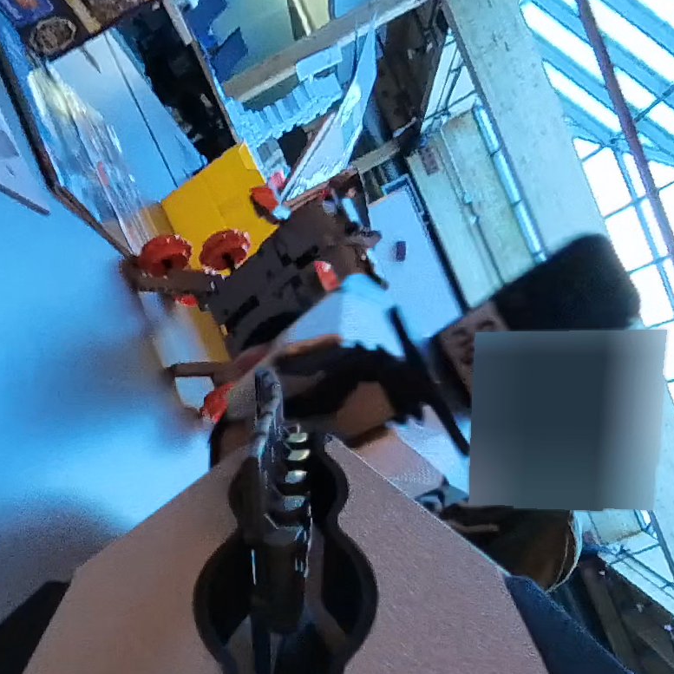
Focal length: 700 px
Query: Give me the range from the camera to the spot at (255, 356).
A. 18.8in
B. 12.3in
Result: A. 18.8in
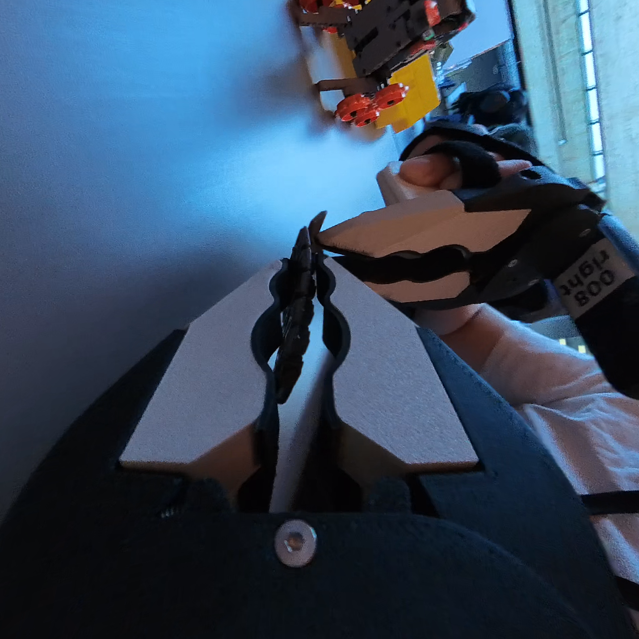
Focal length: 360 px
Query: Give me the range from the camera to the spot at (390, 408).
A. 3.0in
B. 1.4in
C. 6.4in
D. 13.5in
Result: A. 3.0in
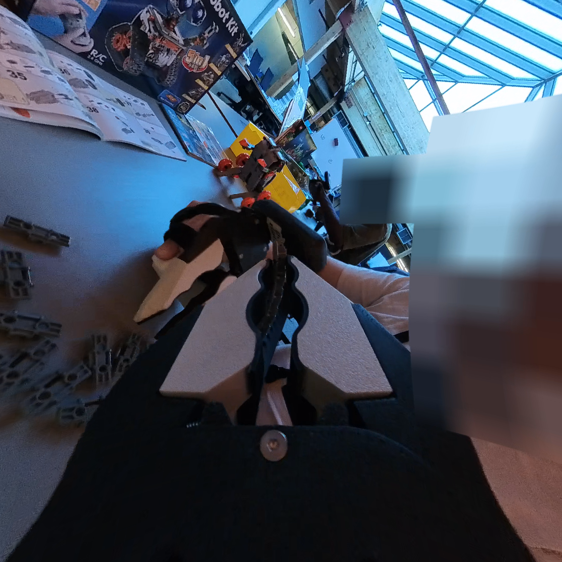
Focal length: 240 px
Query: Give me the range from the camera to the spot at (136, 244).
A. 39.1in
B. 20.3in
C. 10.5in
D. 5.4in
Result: C. 10.5in
